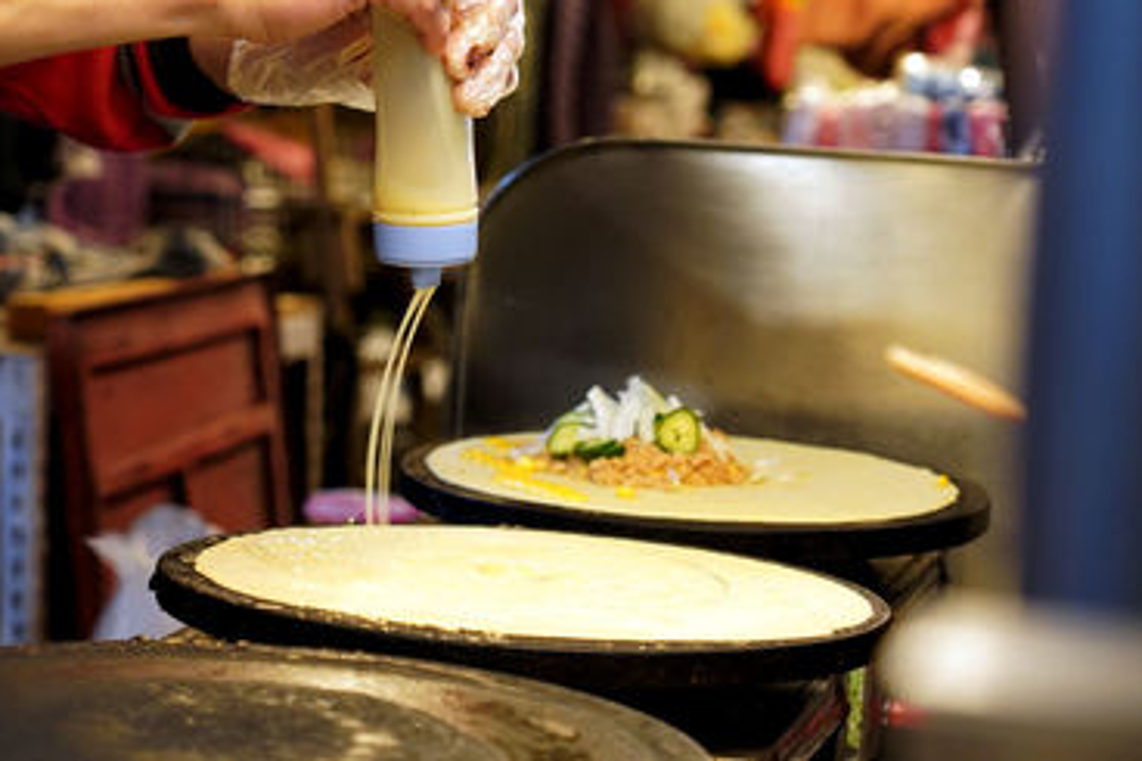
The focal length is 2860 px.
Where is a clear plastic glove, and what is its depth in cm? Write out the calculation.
Location: (352, 45)
Edges: (234, 91), (522, 13)
Size in the image = √((522 − 234)² + (91 − 13)²) = 298 px
True size ≈ 16.7 cm
Distance from the camera = focal length × true size / size in the image = 2860 × 16.7 / 298 = 160.3 cm
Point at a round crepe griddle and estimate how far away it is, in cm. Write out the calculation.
Location: (513, 647)
Edges: (159, 597), (861, 666)
Size in the image = √((861 − 159)² + (666 − 597)²) = 705 px
True size ≈ 35.2 cm
Distance from the camera = focal length × true size / size in the image = 2860 × 35.2 / 705 = 142.8 cm
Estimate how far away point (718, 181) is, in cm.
238.0
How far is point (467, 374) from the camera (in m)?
2.387
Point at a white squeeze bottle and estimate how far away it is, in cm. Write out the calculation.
Location: (420, 159)
Edges: (395, 17), (436, 284)
Size in the image = √((436 − 395)² + (284 − 17)²) = 270 px
True size ≈ 14.8 cm
Distance from the camera = focal length × true size / size in the image = 2860 × 14.8 / 270 = 156.8 cm
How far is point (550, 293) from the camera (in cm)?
238.7
